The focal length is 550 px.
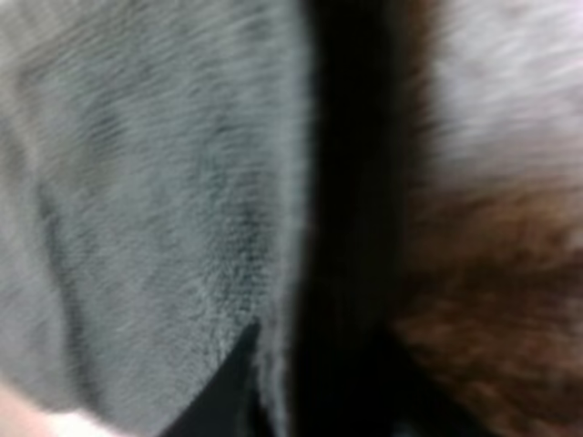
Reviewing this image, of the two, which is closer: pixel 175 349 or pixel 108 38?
pixel 108 38

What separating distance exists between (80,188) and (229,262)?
0.214 feet

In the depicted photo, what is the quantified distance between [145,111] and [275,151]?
4.6 centimetres

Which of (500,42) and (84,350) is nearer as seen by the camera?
(500,42)

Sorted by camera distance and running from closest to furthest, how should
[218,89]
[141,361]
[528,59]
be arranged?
[528,59], [218,89], [141,361]

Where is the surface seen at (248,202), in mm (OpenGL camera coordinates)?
(-11, 5, -118)

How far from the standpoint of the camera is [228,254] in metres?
0.130

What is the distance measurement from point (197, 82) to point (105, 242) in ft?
0.230

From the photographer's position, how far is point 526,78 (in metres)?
0.074

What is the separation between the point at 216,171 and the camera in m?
0.123

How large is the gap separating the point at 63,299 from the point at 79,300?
0.037 feet

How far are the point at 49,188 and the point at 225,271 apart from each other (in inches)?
3.22

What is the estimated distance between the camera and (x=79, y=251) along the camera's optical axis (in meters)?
0.180

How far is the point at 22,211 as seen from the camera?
19.7 cm

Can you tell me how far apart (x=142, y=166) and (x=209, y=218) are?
0.027m

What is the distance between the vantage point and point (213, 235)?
131 mm

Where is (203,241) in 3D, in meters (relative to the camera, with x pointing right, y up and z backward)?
(-0.023, -0.004, -0.135)

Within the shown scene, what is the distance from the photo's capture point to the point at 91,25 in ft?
0.450

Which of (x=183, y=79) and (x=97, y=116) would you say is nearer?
(x=183, y=79)

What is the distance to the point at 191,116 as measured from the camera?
0.124 meters

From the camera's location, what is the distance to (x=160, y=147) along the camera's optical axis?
136 millimetres

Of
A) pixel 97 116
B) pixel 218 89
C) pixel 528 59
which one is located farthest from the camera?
pixel 97 116

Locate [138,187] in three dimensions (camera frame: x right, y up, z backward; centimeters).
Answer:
(-4.3, 1.1, -14.8)
